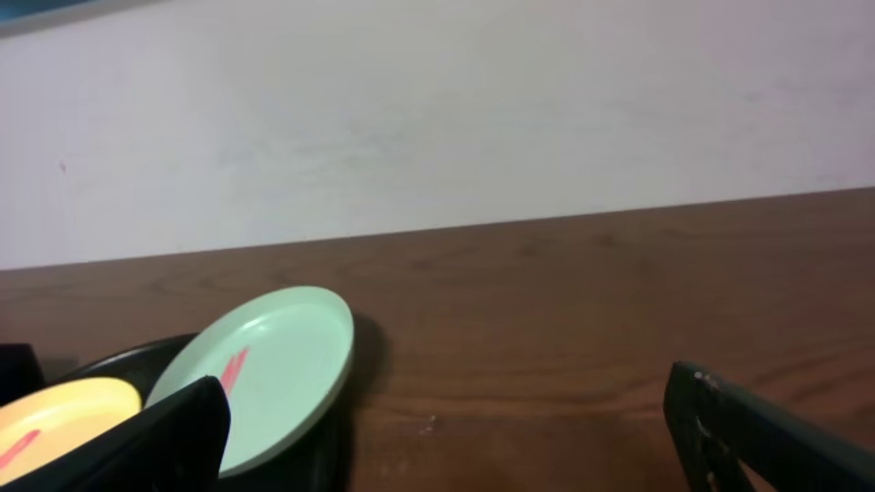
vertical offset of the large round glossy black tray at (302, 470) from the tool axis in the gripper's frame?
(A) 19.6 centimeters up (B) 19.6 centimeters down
B

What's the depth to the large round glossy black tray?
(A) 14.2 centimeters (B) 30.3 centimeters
B

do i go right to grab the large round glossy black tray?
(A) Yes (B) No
B

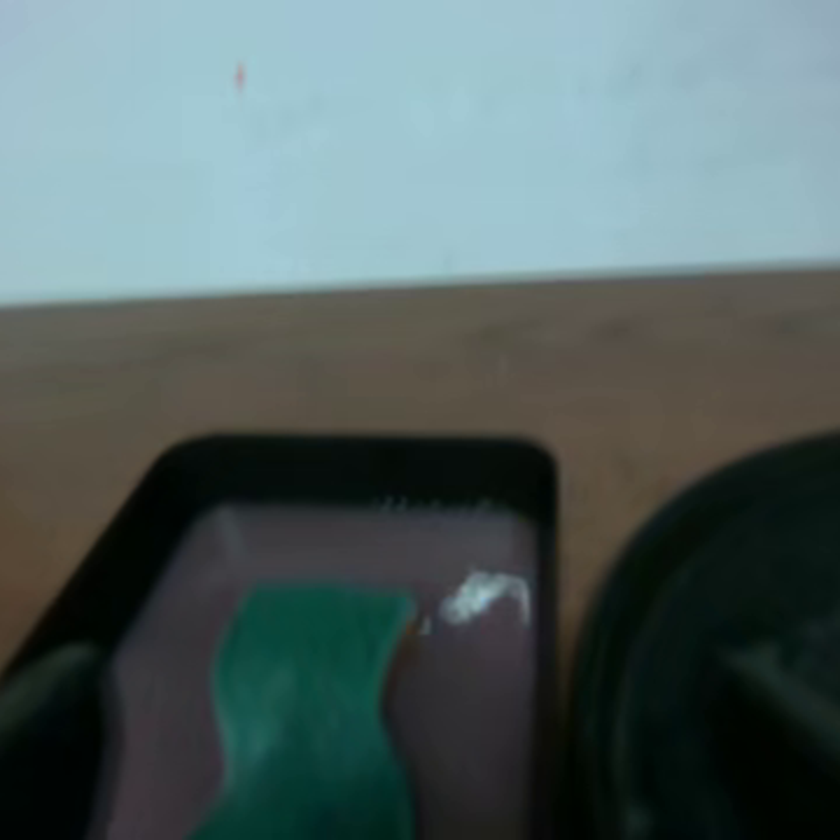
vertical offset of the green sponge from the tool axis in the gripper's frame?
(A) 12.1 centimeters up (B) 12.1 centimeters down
B

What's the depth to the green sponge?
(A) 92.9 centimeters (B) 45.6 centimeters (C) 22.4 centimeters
C

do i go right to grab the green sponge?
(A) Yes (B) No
B

